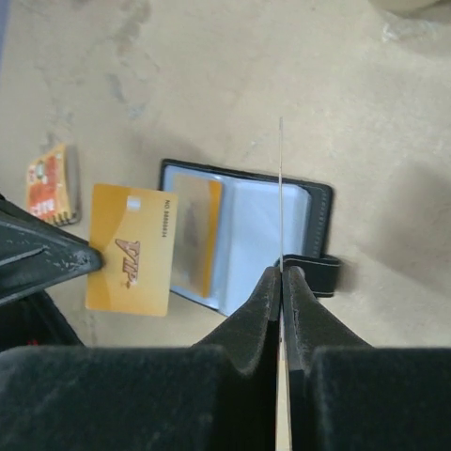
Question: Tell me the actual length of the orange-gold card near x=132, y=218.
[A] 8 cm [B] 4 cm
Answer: [A] 8 cm

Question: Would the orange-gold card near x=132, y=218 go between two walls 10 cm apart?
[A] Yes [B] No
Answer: [A] Yes

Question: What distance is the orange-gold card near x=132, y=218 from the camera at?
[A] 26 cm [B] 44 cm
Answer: [A] 26 cm

